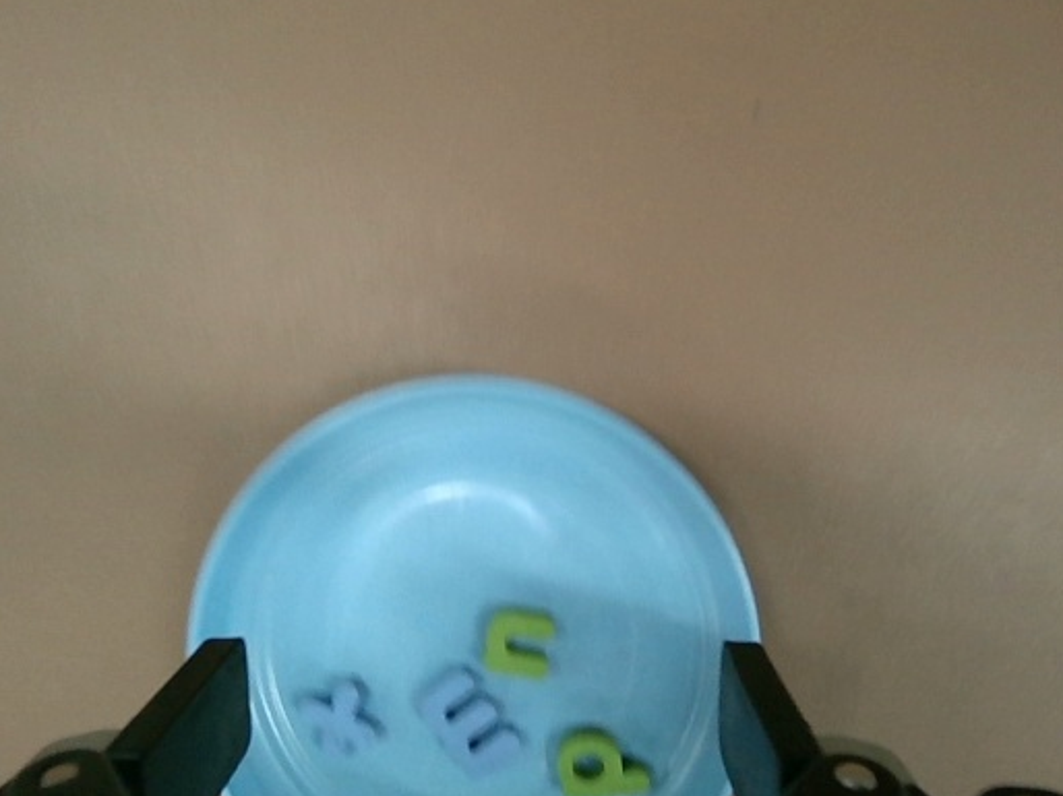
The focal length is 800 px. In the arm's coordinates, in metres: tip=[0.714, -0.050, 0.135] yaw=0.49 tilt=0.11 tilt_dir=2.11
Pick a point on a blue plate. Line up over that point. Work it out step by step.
Blue plate: pixel (441, 519)
Spot straight below the gripper: (509, 559)
Error right in the image ≈ -0.026 m
Error up in the image ≈ 0.015 m
Image right, in the arm's axes = (cos(yaw), sin(yaw)) = (cos(0.49), sin(0.49)) = (0.882, 0.471)
Image up, in the arm's axes = (-sin(yaw), cos(yaw)) = (-0.471, 0.882)
Move = error right × image right + error up × image up = -0.026 × (0.882, 0.471) + 0.015 × (-0.471, 0.882) = (-0.030, 0.001) m
Target = tip + move = (0.714, -0.050) + (-0.030, 0.001) = (0.684, -0.049) m
Distance to move = √((-0.030)² + 0.001²) = 0.030 m
Lined up to begin with (within 0.02 m)? 0.030 ≥ 0.02, so no
